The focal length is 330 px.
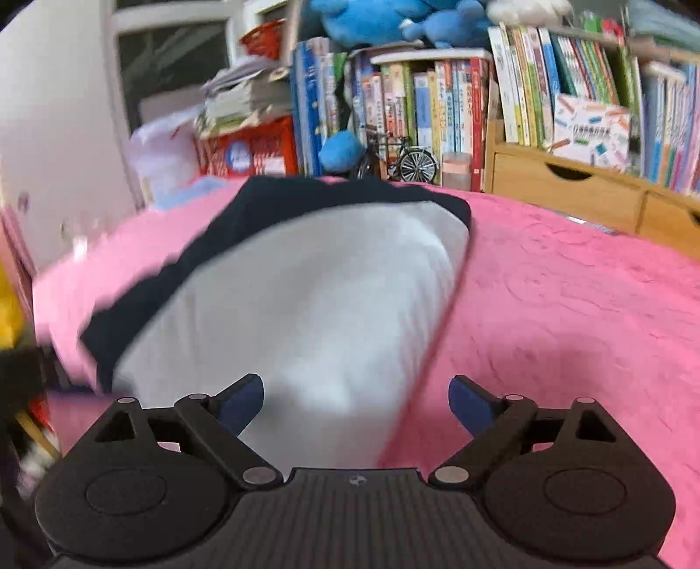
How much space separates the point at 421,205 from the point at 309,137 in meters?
0.380

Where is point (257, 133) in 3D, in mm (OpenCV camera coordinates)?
(-213, -363, 606)

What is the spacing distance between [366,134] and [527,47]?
330 millimetres

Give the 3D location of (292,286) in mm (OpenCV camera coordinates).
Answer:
(-45, -13, 225)

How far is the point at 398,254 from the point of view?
24.6 centimetres

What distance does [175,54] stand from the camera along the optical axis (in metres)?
0.581

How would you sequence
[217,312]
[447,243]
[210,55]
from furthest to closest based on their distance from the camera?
[210,55]
[447,243]
[217,312]

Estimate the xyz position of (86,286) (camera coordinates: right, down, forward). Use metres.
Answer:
(-0.411, -0.029, 0.371)

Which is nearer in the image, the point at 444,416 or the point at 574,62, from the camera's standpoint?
the point at 444,416

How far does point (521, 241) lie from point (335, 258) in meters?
0.233

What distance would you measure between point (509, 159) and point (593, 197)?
13.8 cm

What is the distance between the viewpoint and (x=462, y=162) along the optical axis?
18.31 inches

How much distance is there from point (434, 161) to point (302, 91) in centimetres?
27.8

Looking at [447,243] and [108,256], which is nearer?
[447,243]

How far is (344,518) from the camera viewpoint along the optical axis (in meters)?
0.047

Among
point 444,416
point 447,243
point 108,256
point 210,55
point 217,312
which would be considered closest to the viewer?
point 444,416

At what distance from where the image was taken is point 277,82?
526 millimetres

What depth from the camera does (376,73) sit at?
0.462 metres

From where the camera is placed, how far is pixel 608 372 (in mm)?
184

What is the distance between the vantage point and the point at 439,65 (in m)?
0.411

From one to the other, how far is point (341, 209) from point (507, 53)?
405 millimetres

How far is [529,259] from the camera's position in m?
0.312

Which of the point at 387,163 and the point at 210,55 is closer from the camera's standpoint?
the point at 387,163
